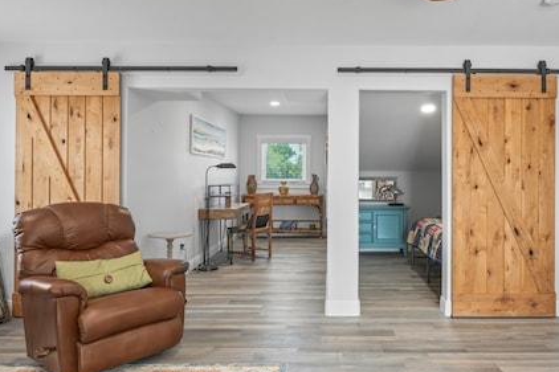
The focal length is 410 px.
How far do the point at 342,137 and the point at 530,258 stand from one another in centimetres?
205

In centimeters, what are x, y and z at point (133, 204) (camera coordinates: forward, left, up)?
(418, 139, -18)

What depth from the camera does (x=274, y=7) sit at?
2.98 m

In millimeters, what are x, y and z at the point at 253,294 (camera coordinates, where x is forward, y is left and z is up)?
(4447, 254, -1161)

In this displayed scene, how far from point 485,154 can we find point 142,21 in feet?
10.3

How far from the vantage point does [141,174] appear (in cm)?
435

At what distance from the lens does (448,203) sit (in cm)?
362

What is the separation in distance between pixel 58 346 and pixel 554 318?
3.85m

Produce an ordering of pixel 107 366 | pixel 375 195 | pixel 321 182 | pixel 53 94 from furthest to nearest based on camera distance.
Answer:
1. pixel 321 182
2. pixel 375 195
3. pixel 53 94
4. pixel 107 366

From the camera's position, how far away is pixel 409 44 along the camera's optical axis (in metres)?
3.57

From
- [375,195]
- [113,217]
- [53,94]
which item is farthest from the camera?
[375,195]

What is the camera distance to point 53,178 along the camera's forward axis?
13.1 feet

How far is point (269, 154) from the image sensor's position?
8.55 metres

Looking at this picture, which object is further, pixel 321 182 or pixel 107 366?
pixel 321 182

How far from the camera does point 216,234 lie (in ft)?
22.6

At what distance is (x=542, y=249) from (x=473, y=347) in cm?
127

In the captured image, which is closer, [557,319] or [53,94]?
[557,319]

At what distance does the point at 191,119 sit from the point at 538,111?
424 cm

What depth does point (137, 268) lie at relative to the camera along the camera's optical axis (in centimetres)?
306

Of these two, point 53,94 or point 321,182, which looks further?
point 321,182

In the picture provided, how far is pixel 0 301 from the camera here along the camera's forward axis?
12.8 feet

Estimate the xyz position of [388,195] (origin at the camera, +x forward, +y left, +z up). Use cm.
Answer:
(653, -181, -15)

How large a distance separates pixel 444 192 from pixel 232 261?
11.1 feet
